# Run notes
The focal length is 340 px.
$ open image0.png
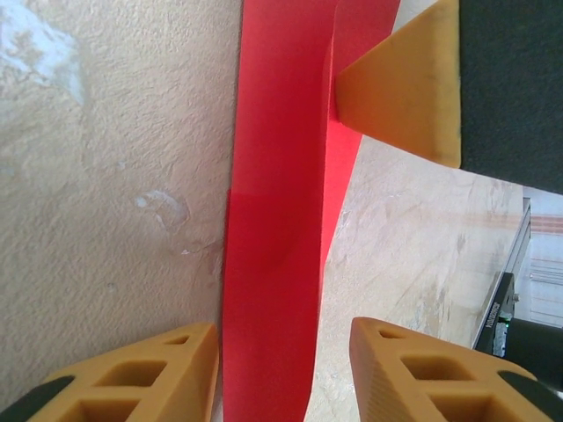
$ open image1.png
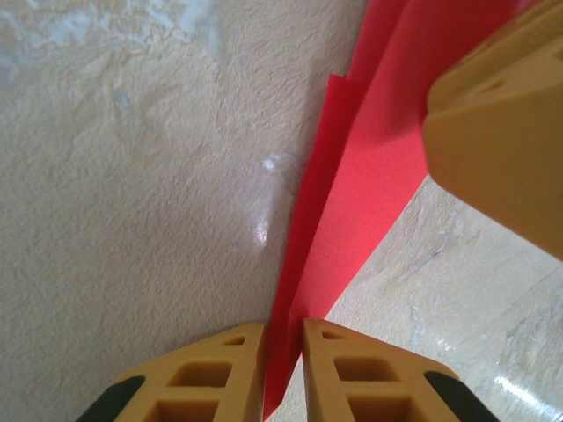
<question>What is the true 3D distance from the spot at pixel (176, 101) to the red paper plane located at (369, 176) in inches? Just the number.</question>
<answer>2.0</answer>
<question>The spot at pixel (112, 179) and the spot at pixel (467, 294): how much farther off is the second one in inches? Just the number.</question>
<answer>3.0</answer>
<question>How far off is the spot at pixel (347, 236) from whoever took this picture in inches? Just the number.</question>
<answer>3.6</answer>
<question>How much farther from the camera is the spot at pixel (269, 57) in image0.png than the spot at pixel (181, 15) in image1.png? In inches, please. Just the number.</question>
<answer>1.5</answer>
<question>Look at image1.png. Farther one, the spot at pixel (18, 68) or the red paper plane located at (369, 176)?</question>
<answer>red paper plane located at (369, 176)</answer>
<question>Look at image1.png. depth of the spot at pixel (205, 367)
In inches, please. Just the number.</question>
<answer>2.8</answer>
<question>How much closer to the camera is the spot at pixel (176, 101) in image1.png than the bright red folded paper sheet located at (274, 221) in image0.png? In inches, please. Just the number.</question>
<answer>1.3</answer>
